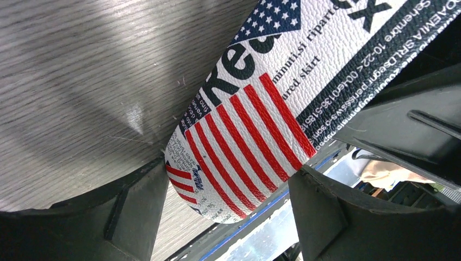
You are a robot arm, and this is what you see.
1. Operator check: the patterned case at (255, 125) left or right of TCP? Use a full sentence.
From the hand's current position, the patterned case at (255, 125) is to the right.
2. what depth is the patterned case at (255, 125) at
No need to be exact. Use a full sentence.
Measured from the camera, the patterned case at (255, 125) is 0.09 m away.
